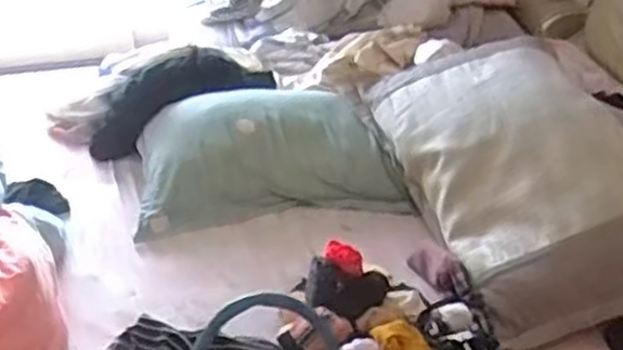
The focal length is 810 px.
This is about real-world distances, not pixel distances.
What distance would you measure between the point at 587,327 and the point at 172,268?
2.367 ft

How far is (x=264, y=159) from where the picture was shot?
64.21 inches

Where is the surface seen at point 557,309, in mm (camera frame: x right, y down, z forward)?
(403, 221, 1351)

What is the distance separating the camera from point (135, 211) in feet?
5.167

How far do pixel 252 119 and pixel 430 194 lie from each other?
0.407 m

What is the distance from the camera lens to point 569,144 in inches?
56.74

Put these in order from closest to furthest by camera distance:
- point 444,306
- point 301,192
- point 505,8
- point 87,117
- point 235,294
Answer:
point 444,306
point 235,294
point 301,192
point 87,117
point 505,8

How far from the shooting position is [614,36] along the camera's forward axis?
2.239 m

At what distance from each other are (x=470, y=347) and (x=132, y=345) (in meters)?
0.513

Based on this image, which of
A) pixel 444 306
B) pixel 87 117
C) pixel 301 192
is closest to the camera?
pixel 444 306

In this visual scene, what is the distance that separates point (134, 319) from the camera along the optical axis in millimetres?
1324

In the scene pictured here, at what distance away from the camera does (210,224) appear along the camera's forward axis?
1.565m

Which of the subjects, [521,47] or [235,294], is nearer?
[235,294]

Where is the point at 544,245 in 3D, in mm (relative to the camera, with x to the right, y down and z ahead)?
(389, 118, 1377)

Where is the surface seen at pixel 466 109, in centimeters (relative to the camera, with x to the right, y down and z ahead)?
(29.4, -12.4, 155.7)

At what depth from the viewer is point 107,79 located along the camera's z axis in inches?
73.73

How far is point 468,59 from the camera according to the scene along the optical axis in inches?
67.69

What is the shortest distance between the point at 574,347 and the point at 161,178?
0.806m

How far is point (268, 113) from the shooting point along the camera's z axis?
1716 mm

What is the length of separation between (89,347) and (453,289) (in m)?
0.617

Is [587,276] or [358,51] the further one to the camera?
[358,51]

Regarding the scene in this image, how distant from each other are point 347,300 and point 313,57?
0.950 meters

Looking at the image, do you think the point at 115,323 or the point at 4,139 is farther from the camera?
the point at 4,139
